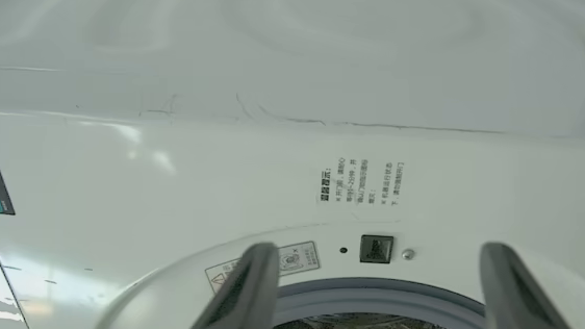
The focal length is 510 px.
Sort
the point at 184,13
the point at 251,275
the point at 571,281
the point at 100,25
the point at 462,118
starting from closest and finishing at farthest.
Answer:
the point at 251,275
the point at 462,118
the point at 571,281
the point at 100,25
the point at 184,13

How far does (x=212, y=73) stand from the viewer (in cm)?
34.0

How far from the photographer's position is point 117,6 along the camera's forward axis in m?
0.457

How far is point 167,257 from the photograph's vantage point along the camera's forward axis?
0.334m

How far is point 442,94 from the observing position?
1.045 feet

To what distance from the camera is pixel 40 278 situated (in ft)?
1.162

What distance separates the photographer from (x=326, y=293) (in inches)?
14.38

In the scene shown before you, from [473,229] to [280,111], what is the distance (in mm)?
136

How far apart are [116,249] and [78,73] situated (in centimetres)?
10.7

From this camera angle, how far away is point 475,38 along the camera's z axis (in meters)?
0.435

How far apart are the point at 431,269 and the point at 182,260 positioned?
0.170 m

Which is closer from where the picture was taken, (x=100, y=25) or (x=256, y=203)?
(x=256, y=203)

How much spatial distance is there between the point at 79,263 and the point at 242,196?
0.121 metres

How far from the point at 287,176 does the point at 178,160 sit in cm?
6.0

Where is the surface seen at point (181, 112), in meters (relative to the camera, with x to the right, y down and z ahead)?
(-0.058, -0.027, 0.289)

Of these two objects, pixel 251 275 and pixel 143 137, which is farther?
pixel 143 137

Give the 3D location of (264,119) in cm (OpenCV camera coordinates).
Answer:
(-1.4, -2.4, 28.6)

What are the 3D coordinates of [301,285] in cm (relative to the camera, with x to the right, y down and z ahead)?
(0.6, 8.8, 36.8)

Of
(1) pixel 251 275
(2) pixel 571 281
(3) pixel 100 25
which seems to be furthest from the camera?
(3) pixel 100 25

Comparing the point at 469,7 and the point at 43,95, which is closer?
the point at 43,95

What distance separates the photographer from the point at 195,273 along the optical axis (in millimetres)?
363

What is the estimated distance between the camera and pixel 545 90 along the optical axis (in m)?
0.331

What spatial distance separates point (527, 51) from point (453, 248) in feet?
0.612
